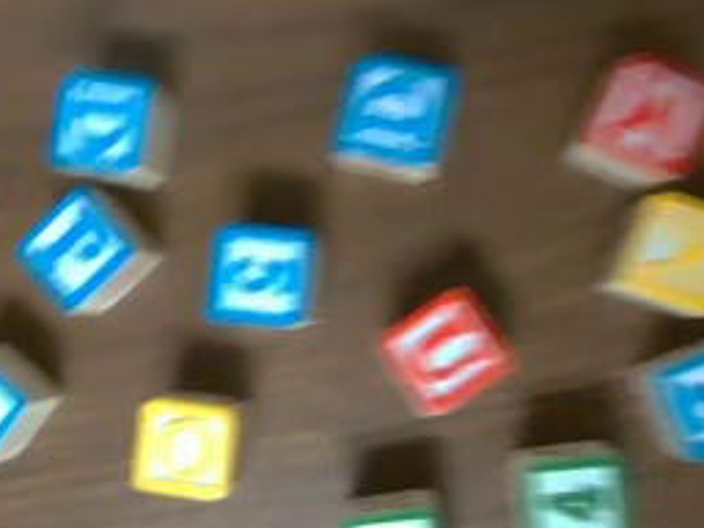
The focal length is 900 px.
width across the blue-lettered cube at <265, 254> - 3.4 centimeters
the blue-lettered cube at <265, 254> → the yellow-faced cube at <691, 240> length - 13.0 centimeters
